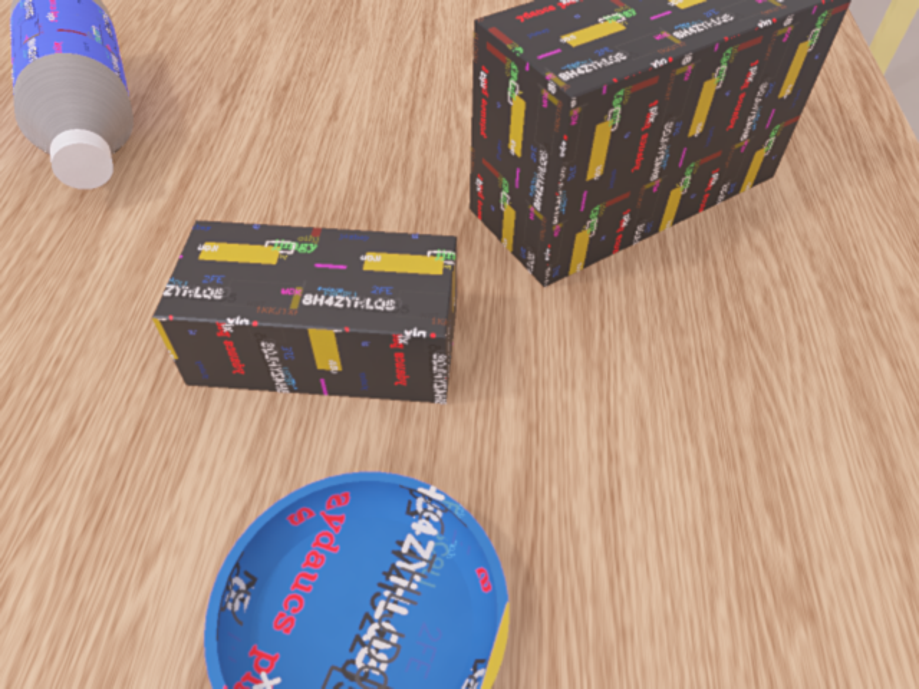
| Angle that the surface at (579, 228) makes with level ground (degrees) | 90° |
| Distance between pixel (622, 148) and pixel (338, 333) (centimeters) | 16 cm |
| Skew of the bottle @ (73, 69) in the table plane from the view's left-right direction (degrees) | 68° |
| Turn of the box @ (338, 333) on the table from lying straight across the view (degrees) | 5° |
